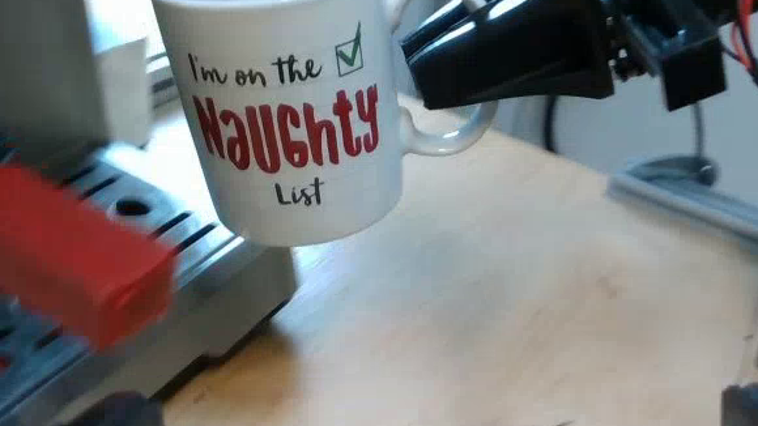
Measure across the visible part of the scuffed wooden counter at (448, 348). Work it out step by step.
Real size ≈ 31.2 cm
Edge pixels: (246, 348), (756, 348)
Size in the image = 756 − 246 = 510 px
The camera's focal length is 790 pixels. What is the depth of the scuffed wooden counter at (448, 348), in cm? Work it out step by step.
Distance = focal length × real size ÷ size in the image = 790 × 31.2 ÷ 510 = 48.3 cm
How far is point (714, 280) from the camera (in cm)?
55.6
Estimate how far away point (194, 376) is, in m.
0.396
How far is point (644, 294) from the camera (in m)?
0.527
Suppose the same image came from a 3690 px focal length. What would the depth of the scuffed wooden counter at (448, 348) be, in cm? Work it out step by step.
Distance = focal length × real size ÷ size in the image = 3690 × 31.2 ÷ 510 = 225.7 cm
